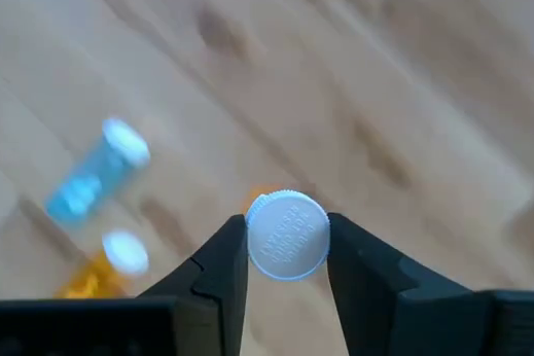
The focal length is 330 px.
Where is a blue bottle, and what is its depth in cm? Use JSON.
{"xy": [118, 155], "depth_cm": 18.9}
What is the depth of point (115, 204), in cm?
20.6
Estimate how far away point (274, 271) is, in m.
0.099
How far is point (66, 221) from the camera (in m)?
0.206
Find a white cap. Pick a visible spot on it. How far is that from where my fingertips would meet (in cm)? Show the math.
Where the fingertips would meet: at (289, 227), depth ≈ 10.9 cm
White cap: at (287, 222), depth ≈ 10.0 cm
Ahead = object depth − fingertip depth = 10.0 − 10.9 = -0.9 cm
Right of the fingertips ≈ -0.1 cm
Down from the fingertips ≈ -0.3 cm
Straight-line distance = √(ahead² + right² + down²) = √((-0.9)² + (-0.1)² + (-0.3)²) = 1.0 cm
